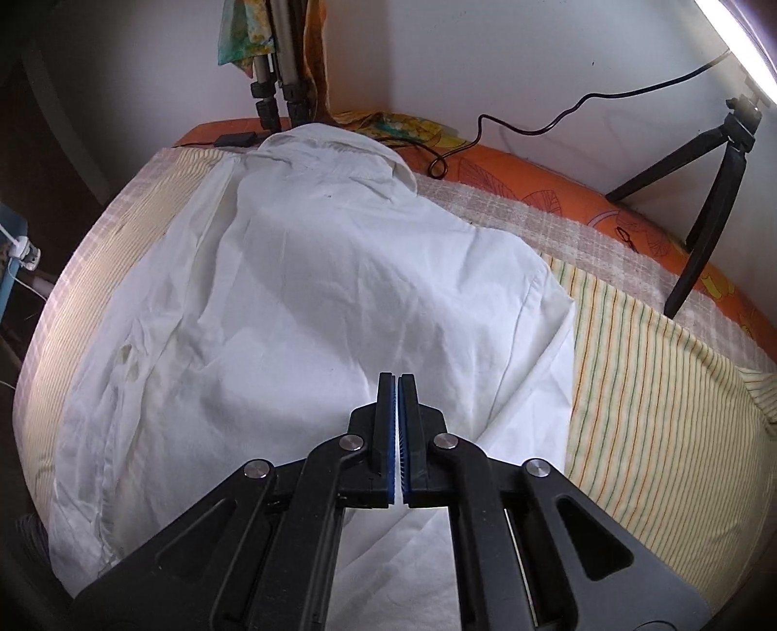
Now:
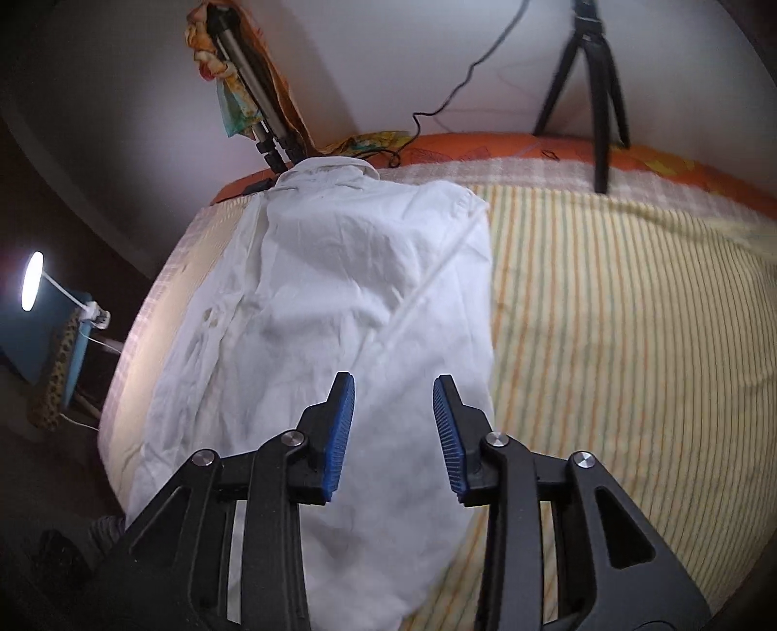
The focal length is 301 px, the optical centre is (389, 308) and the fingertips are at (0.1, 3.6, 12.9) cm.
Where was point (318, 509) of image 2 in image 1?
out of view
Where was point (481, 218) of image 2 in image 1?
[570, 331]
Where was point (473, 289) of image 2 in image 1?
[550, 448]
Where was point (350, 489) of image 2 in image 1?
out of view
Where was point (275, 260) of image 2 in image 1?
[235, 279]
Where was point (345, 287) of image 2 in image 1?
[344, 375]
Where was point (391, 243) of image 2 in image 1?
[445, 342]
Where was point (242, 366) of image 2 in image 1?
[173, 442]
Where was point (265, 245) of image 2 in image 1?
[225, 246]
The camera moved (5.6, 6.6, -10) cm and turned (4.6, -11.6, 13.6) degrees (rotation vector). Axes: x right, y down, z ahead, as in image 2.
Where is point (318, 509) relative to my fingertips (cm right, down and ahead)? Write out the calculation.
Same point in image 1: out of view, so can't triangulate
Depth ≈ 15.3 cm
Right of the camera ≈ -4.4 cm
Down from the camera ≈ 12.5 cm
From the fingertips = (right, down, depth) - fingertips = (-4.4, 12.5, 15.3) - (0.1, 3.6, 12.9) = (-4.5, 8.9, 2.4) cm
Between the fingers? no
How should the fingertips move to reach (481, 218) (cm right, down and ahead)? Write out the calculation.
Same point in image 1: (570, 331)
Lens distortion: significant, but it mostly cancels in the depth
Without the rotation = (570, 331) rotated by (-4.6, 11.6, -13.6) degrees = (670, 302)
Shift in x = 670 - 481 = 189 px
Pixels from centre = 670 - 389 = 281 px
Depth = (focal length · move right - pixels from centre · move ahead) / shift = (301 · 5.6 - 281 · (-10)) / 189 = (1685.6 - (-2810)) / 189 = 4495.6 / 189 = 23.8 cm
Right of the camera ≈ 7.8 cm
Down from the camera ≈ -7.6 cm
From the fingertips = (right, down, depth) - fingertips = (7.8, -7.6, 23.8) - (0.1, 3.6, 12.9) = (7.7, -11.2, 10.9) cm
Between the fingers? no
